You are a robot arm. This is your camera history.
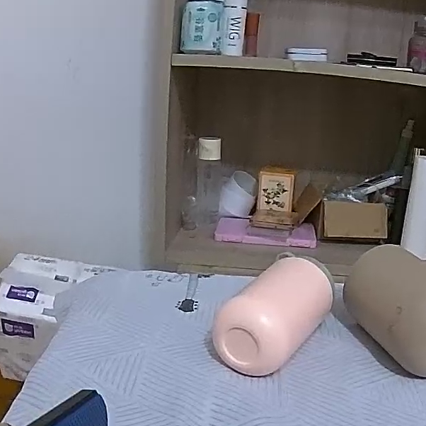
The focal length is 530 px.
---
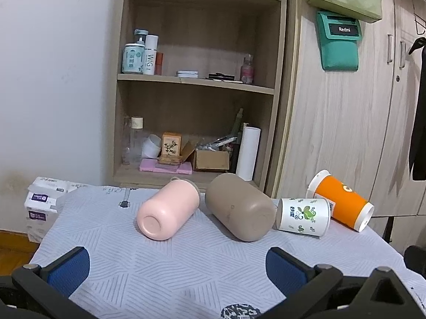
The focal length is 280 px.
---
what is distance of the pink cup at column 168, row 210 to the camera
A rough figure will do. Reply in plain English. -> Its depth is about 0.36 m.
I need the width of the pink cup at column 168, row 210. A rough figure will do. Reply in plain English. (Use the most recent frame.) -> I'd put it at 0.06 m.
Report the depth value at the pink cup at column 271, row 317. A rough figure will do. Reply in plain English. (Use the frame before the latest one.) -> Maybe 0.36 m.
